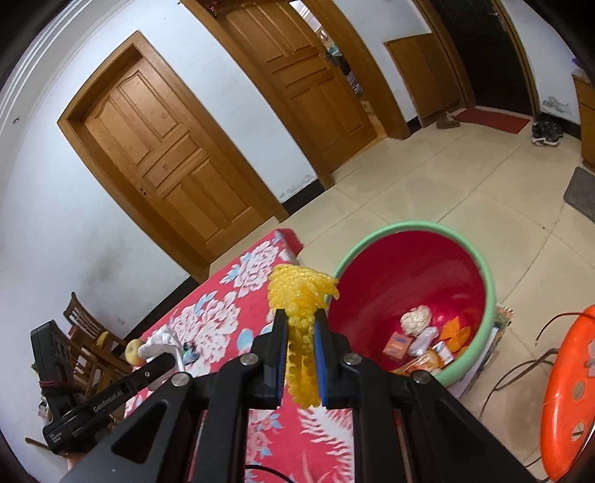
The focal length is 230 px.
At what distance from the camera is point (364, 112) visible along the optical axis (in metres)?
1.841

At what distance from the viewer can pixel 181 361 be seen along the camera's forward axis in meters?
0.196

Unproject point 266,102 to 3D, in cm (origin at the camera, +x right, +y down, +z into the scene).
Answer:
(-21.8, -107.4, 129.8)

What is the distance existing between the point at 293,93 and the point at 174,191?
4.155ft

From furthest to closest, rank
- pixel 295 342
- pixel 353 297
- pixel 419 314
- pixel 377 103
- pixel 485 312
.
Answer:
pixel 377 103, pixel 419 314, pixel 353 297, pixel 485 312, pixel 295 342

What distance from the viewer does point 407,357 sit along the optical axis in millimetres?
385

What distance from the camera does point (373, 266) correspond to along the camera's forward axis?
361mm

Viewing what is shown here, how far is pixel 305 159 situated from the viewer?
1.600 meters

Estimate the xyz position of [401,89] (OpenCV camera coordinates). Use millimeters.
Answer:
(890, -1457, 1418)

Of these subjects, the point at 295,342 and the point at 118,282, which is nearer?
the point at 295,342

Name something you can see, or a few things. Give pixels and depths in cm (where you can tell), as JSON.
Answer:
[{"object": "orange stool", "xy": [568, 389]}, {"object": "small orange-and-blue box", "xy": [396, 342], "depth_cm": 40.6}, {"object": "red bin", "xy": [408, 282], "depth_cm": 38.6}, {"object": "yellow foam net", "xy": [300, 297]}, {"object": "crumpled whitish wad", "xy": [415, 320], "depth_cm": 41.4}]

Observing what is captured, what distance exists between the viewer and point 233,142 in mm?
1394

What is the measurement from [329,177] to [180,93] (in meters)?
1.304

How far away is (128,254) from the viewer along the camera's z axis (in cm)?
155.9

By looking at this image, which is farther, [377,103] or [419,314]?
[377,103]

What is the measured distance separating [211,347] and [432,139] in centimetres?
198.5

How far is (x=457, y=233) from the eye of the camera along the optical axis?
24.1 cm

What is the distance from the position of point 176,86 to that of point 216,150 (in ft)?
2.061
